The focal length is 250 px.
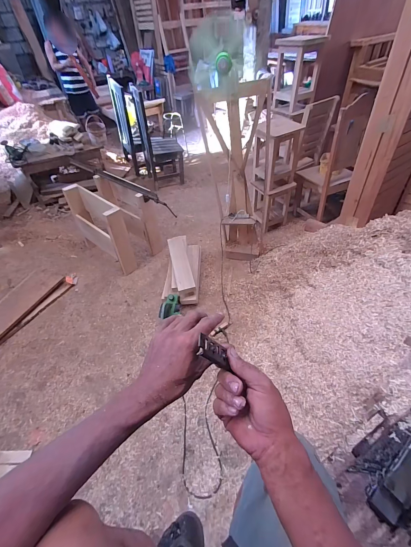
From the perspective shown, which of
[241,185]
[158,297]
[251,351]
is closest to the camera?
[251,351]

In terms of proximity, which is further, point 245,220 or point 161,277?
point 161,277

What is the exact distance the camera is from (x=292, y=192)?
2254 mm

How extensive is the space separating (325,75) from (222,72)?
1184 millimetres

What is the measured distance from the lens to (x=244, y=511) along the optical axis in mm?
523

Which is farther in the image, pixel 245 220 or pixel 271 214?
pixel 271 214

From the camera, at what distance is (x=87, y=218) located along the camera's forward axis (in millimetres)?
2145

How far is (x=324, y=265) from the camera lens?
1589 millimetres

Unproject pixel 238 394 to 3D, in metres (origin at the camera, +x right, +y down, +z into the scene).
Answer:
(0.044, 0.159, 0.324)

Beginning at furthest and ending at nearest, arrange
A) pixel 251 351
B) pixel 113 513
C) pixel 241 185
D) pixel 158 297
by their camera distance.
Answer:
pixel 158 297 > pixel 241 185 > pixel 251 351 > pixel 113 513

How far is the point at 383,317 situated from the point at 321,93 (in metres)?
1.76

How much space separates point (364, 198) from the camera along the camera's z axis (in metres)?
1.73

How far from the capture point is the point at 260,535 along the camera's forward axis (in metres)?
0.48

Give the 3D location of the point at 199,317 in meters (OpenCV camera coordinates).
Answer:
(-0.010, 0.072, 0.404)

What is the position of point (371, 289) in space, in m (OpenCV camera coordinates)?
(0.867, 0.082, 1.296)

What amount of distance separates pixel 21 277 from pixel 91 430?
7.616ft

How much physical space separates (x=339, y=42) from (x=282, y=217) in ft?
4.08

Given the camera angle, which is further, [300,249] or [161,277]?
[161,277]

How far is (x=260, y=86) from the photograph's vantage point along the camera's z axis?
1.26m

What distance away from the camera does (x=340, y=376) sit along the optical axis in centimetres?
112.3

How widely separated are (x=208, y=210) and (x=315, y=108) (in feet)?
4.11

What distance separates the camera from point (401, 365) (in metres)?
0.97

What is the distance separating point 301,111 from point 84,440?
233.3 cm
